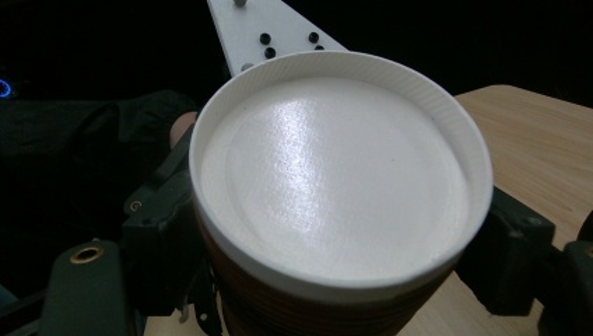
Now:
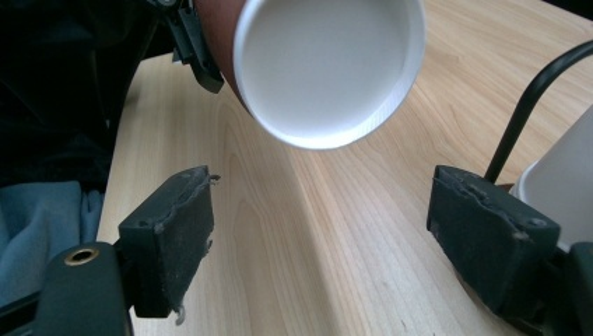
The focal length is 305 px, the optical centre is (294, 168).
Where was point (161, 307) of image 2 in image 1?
on the gripper
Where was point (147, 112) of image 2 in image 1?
hidden
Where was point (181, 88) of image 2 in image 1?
hidden
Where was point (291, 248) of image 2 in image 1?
out of view
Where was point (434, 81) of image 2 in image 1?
hidden
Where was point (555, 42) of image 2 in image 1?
out of view
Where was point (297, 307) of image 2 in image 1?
out of view
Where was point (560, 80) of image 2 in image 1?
out of view
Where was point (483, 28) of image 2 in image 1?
[511, 130]
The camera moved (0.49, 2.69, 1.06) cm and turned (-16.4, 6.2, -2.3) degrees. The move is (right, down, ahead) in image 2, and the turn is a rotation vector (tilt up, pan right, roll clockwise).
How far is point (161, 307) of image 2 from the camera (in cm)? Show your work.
Same point in image 1: it moves with the camera, so can't triangulate
Depth: about 7.0 cm
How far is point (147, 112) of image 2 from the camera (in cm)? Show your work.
Same point in image 1: hidden, so can't triangulate
Depth: about 36.5 cm
